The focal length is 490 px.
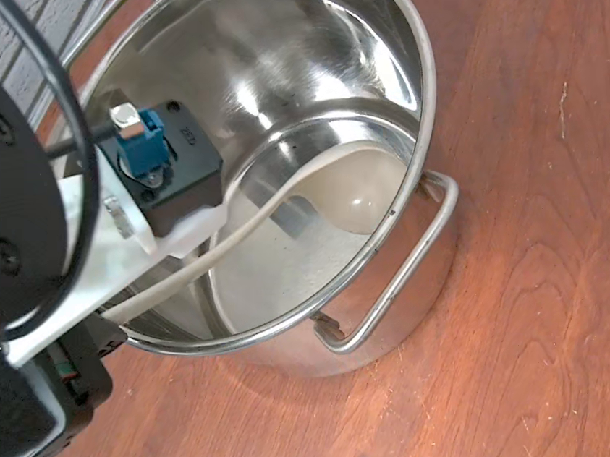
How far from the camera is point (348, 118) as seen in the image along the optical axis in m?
0.470

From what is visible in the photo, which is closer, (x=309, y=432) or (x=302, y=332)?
(x=302, y=332)

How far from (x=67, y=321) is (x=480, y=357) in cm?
28.8

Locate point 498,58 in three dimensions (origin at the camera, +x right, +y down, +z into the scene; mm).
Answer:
(183, -148, 452)

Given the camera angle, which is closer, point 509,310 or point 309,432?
point 509,310

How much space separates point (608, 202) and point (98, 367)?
0.367 metres

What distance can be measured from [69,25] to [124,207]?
0.704m

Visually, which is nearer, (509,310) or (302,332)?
(302,332)

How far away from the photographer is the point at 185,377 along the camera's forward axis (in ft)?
1.509

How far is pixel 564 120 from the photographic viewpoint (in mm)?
403

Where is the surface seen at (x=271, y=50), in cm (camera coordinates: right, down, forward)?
(-2.6, -14.5, 45.8)

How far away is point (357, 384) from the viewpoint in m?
0.391

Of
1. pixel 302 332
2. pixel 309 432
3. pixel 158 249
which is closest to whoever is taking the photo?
pixel 158 249

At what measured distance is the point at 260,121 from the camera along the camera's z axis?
19.53 inches

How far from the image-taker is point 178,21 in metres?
0.435

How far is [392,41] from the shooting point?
0.370 metres

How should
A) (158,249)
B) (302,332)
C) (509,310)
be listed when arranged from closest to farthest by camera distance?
1. (158,249)
2. (302,332)
3. (509,310)

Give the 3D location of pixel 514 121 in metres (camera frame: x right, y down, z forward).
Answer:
(0.187, -0.088, 0.421)

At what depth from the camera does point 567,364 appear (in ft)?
1.087

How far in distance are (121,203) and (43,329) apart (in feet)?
0.157

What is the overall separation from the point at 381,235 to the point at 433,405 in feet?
0.570

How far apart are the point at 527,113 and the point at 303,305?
28.5 cm

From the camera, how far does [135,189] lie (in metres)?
0.182
